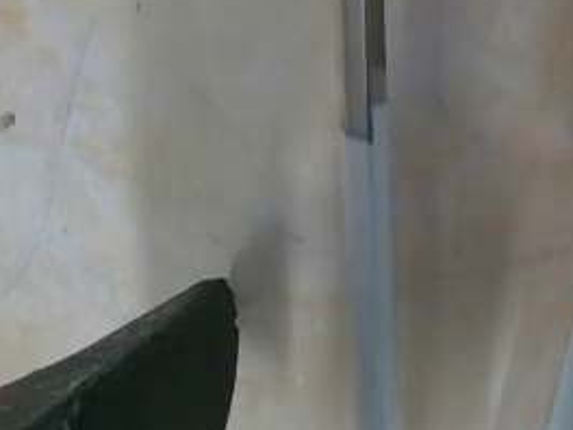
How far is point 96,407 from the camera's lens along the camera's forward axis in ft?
0.337

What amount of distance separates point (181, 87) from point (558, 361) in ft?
0.251

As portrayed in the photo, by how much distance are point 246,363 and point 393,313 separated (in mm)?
26

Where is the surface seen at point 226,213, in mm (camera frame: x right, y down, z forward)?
(-9, 0, 155)

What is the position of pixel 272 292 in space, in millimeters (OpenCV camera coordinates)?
(-1, 12, 158)

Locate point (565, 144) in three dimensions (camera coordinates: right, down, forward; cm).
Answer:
(4.4, -1.1, 14.4)

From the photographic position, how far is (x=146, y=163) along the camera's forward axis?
6.06 inches

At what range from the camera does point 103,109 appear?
152 mm

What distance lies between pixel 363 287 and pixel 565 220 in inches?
1.37

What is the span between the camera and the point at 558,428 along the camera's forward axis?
0.161 meters

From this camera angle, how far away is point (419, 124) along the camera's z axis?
0.146 m

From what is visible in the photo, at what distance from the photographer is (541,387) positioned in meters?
0.158

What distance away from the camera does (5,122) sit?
15.4cm

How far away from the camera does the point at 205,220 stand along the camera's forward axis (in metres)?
0.156

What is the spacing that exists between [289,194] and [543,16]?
0.049m

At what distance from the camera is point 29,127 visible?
154mm

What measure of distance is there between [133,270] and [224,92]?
33mm
